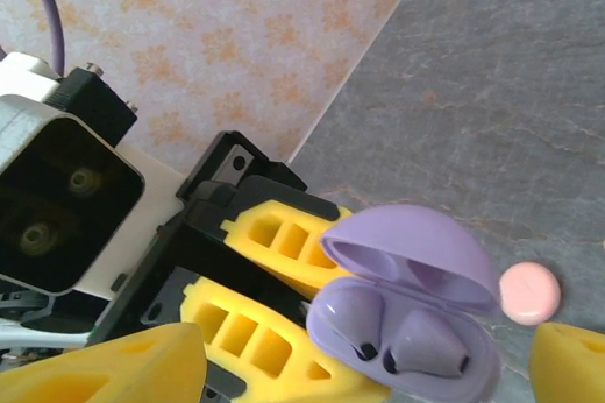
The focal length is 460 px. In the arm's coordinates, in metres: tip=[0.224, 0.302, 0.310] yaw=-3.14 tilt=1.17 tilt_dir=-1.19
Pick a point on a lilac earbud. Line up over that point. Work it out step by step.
Lilac earbud: at (426, 345)
Going straight down, the gripper lands at: (400, 351)
Error right in the image ≈ 0.006 m
Error up in the image ≈ 0.001 m
Image right, in the arm's axes = (cos(yaw), sin(yaw)) = (cos(-3.14), sin(-3.14)) = (-1.000, -0.002)
Image up, in the arm's axes = (-sin(yaw), cos(yaw)) = (0.002, -1.000)
Move = error right · image right + error up · image up = 0.006 · (-1.000, -0.002) + 0.001 · (0.002, -1.000) = (-0.006, -0.001) m
Target = tip + move = (0.224, 0.302) + (-0.006, -0.001) = (0.218, 0.301) m
Length of the move = √((-0.006)² + (-0.001)²) = 0.006 m
Lined up before the move (within 0.02 m)? 0.006 < 0.02, so yes
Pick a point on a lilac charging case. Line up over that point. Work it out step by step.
Lilac charging case: at (408, 252)
Going straight down, the gripper lands at: (400, 351)
Error right in the image ≈ 0.011 m
Error up in the image ≈ 0.018 m
Image right, in the arm's axes = (cos(yaw), sin(yaw)) = (cos(-3.14), sin(-3.14)) = (-1.000, -0.002)
Image up, in the arm's axes = (-sin(yaw), cos(yaw)) = (0.002, -1.000)
Move = error right · image right + error up · image up = 0.011 · (-1.000, -0.002) + 0.018 · (0.002, -1.000) = (-0.011, -0.018) m
Target = tip + move = (0.224, 0.302) + (-0.011, -0.018) = (0.213, 0.284) m
Length of the move = √((-0.011)² + (-0.018)²) = 0.021 m
Lined up before the move (within 0.02 m)? 0.021 ≥ 0.02, so no
